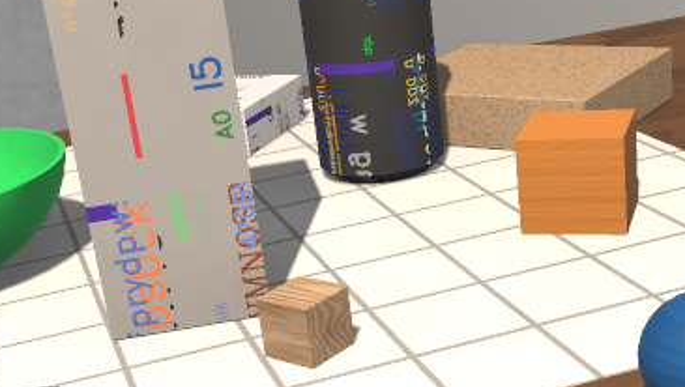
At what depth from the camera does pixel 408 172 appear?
61.8cm

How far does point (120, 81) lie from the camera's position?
0.445 metres

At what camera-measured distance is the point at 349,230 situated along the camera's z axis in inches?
22.09

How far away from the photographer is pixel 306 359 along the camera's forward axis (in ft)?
1.414

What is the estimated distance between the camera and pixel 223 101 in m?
0.452

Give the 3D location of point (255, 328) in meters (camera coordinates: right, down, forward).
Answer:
(-0.033, 0.052, 0.470)

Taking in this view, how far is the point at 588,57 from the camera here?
69.6 centimetres

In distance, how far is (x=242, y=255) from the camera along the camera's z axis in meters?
0.471

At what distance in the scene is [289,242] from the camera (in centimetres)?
55.7

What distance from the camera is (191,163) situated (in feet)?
1.501
